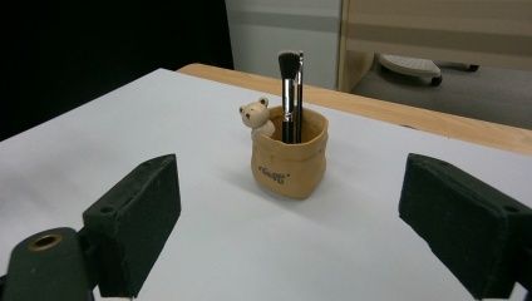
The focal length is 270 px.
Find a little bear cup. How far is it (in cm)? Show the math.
Location: (289, 166)
Edge pixels: (253, 150), (324, 154)
Size in pixels = √((324 - 253)² + (154 - 150)²) = 71 px
Real size ≈ 7.3 cm
Distance from the camera = focal length · real size / size in pixels = 270 · 7.3 / 71 = 27.8 cm
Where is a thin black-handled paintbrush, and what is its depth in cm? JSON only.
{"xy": [289, 57], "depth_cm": 28.4}
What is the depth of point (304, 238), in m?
0.257
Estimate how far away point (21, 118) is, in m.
1.082
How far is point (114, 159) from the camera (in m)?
0.385
